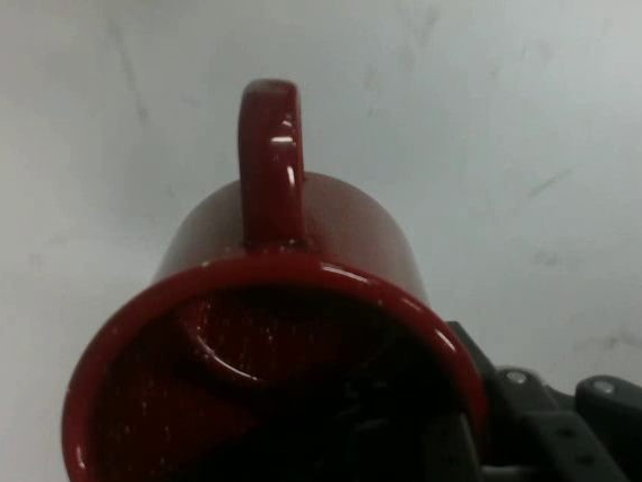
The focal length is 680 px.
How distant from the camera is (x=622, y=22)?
0.326 metres

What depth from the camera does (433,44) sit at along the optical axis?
333 millimetres

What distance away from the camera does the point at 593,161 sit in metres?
0.325

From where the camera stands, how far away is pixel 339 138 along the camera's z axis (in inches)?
13.20

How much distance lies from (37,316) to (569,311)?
0.257 meters

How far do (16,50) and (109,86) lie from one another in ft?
0.166

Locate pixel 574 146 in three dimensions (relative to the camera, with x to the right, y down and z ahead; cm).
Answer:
(12.0, -4.5, 32.6)

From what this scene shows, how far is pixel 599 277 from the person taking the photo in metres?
0.323

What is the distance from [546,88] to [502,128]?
1.09 inches

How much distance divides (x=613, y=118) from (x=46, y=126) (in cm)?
27.5

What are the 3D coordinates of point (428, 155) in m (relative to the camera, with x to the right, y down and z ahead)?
(0.052, -0.042, 0.331)

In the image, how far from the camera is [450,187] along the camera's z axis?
33.0cm

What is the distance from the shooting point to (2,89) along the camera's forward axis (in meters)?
0.345

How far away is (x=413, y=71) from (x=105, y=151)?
0.513ft

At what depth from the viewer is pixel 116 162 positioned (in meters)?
0.340

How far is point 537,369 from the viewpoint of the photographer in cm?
32.2

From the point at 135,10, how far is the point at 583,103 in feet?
0.731

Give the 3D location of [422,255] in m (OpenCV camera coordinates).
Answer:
(0.049, 0.007, 0.329)
